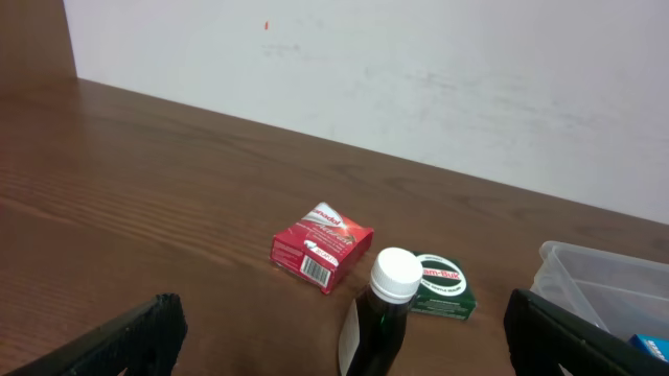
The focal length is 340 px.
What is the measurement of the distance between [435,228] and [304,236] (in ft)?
0.678

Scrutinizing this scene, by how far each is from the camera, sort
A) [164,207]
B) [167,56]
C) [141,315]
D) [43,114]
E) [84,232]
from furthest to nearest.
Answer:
[167,56], [43,114], [164,207], [84,232], [141,315]

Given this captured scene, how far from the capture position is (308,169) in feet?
1.694

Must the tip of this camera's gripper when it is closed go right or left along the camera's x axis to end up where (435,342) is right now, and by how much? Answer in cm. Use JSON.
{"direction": "right", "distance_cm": 8.8}

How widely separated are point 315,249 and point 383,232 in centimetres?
13.3

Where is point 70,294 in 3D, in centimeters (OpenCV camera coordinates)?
(-21.2, 8.4, 26.6)

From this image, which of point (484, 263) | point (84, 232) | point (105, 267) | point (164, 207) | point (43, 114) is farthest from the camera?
point (43, 114)

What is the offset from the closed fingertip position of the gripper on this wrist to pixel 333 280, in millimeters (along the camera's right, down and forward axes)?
(-2, 52, 223)

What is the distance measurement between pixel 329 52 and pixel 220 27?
186 mm

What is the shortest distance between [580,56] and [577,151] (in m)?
0.158

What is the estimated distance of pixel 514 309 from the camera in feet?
0.298

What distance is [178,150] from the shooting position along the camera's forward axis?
485 mm

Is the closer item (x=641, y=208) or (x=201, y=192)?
(x=201, y=192)

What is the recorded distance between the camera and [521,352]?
8.8cm

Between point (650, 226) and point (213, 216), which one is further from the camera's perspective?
point (650, 226)

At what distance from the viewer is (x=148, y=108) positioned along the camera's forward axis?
588mm

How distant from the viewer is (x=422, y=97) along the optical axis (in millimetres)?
562

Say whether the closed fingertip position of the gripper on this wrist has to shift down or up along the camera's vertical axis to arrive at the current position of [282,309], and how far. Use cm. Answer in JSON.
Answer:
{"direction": "down", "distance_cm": 7.2}

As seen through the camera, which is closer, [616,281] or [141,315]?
[141,315]

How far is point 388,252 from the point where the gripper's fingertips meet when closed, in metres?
0.122

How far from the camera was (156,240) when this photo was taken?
332mm

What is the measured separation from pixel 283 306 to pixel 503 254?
0.294m

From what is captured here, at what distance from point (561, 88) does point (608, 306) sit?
0.352m

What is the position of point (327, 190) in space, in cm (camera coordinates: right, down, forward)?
(-1.4, 0.3, 47.8)

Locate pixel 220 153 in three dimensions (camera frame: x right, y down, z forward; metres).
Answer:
(-0.175, -0.053, 0.505)

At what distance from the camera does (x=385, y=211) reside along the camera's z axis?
18.25 inches

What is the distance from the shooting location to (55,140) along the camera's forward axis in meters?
0.443
